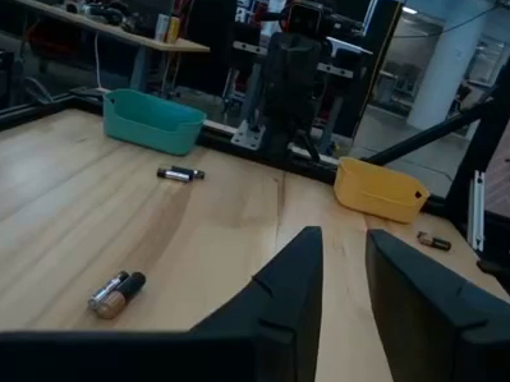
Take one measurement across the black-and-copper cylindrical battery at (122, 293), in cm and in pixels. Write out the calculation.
True span ≈ 4.7 cm
Edges: (100, 316), (142, 274)
Span in pixels = √((142 − 100)² + (316 − 274)²) = 59 px
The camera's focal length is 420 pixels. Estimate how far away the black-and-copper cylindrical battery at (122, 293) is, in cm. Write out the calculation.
Distance = focal length × true span / span in pixels = 420 × 4.7 / 59 = 33.5 cm
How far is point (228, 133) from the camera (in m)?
0.789
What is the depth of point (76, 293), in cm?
32.3
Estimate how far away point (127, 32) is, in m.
2.343
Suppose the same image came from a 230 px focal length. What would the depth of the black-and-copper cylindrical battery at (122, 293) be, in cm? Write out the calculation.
Distance = focal length × true span / span in pixels = 230 × 4.7 / 59 = 18.3 cm
